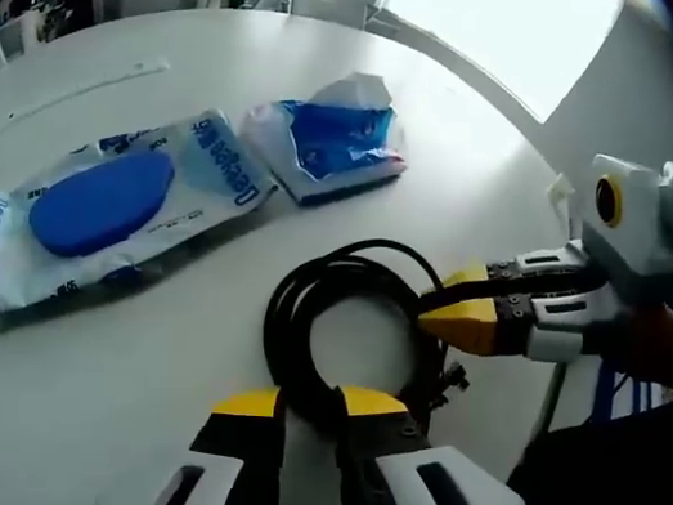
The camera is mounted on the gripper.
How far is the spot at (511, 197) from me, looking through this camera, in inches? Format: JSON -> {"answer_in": 13.9}
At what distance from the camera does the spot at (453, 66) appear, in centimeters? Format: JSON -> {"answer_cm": 160.9}
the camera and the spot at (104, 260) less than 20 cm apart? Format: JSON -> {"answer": true}
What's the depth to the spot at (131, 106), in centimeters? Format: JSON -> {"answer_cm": 20.3}
